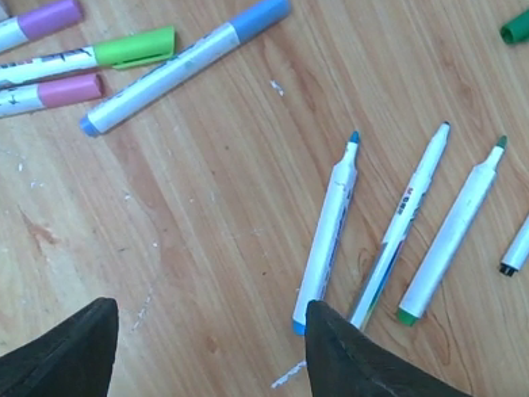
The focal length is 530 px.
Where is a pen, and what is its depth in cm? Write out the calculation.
Pixel: (337, 199)
Endpoints: (300, 333), (355, 132)
Span in the image = √((355 − 300)² + (333 − 132)²) = 208 px
Real span ≈ 11.0 cm
Depth = focal length × real span ÷ span in the image = 530 × 11.0 ÷ 208 = 28.0 cm
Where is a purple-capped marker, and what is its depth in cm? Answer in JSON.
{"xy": [54, 16], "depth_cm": 26.2}
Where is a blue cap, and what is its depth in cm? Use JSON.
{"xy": [273, 7], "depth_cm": 26.3}
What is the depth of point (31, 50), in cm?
27.3
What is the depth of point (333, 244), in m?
0.279
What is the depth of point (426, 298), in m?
0.280
